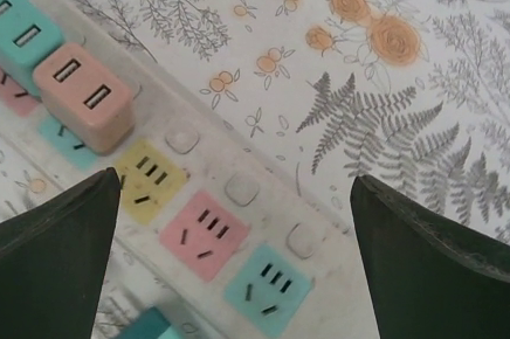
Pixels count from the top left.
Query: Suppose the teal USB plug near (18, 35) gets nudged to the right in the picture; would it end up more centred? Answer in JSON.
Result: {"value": "yes"}
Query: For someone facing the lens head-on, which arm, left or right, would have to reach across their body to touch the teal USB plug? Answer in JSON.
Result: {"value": "left"}
